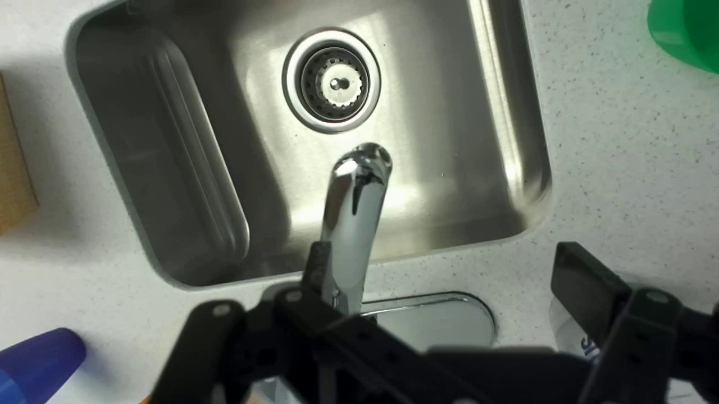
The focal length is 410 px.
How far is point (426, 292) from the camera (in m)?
0.349
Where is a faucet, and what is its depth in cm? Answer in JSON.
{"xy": [363, 167], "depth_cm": 17.7}
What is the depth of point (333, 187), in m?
0.184
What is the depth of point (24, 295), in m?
0.484
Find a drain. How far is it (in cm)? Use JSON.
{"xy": [330, 83], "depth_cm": 49.3}
